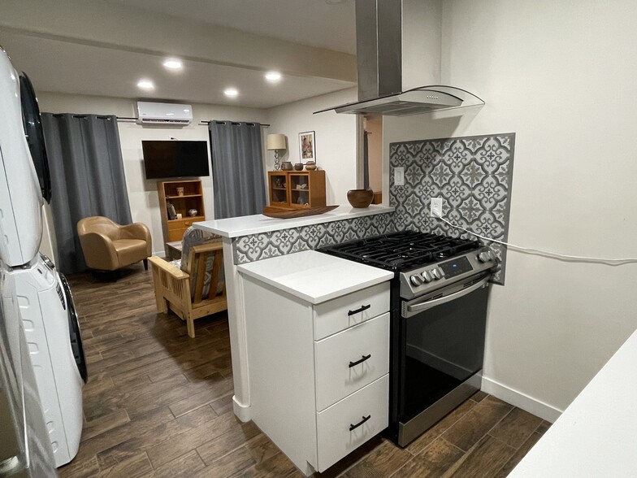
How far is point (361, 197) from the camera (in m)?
2.42
